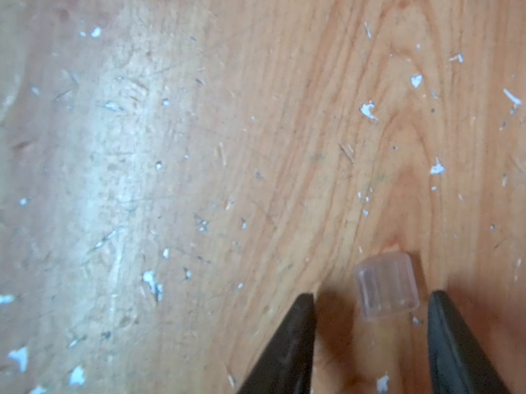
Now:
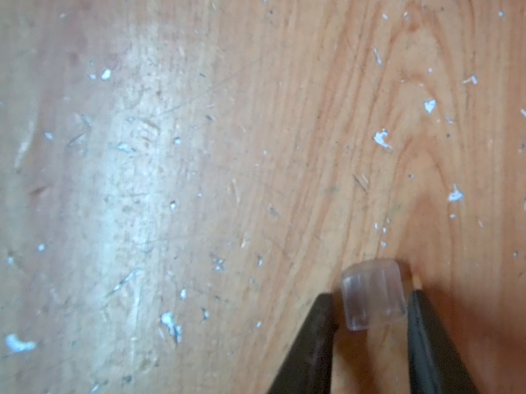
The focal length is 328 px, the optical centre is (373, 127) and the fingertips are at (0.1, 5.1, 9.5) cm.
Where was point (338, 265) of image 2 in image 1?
[321, 231]
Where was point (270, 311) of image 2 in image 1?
[252, 273]
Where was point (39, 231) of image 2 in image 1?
[21, 185]
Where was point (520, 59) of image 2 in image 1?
[505, 41]
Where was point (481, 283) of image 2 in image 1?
[459, 253]
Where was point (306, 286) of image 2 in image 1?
[288, 250]
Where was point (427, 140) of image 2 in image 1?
[412, 114]
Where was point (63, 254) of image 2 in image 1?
[46, 209]
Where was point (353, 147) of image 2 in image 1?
[339, 117]
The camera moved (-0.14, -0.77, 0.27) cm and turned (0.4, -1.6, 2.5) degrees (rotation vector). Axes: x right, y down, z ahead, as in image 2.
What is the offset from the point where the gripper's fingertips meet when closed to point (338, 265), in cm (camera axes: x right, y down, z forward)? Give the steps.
Same point in image 1: (321, 231)
Lens distortion: small, but non-square pixels can throw off triangulation
Depth by eye: about 10.1 cm
Right of the camera: about -1.1 cm
Down from the camera: about 4.0 cm
Offset = (right, down, depth) - fingertips = (-1.1, 4.0, 10.1) - (0.1, 5.1, 9.5) = (-1.2, -1.1, 0.6) cm
Is that point where the fingertips would close? maybe
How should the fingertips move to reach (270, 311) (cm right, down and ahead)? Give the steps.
Same point in image 1: (252, 273)
Lens distortion: small
With the camera's turn undone = (252, 273) rotated by (-0.4, 1.6, -2.5) degrees = (268, 279)
Parallax in y = 279 - 311 = -32 px
Pixels from centre = 279 - 127 = 152 px
Depth = (focal length * move down - pixels from centre * move ahead) / parallax = (328 * (-0.77) - 152 * 0.27) / (-32) = (-252.56 - 41.04) / (-32) = -293.6 / (-32) = 9.2 cm
Right of the camera: about -2.9 cm
Down from the camera: about 4.8 cm
Offset = (right, down, depth) - fingertips = (-2.9, 4.8, 9.2) - (0.1, 5.1, 9.5) = (-3.0, -0.3, -0.3) cm
Is that point where the fingertips would close? maybe
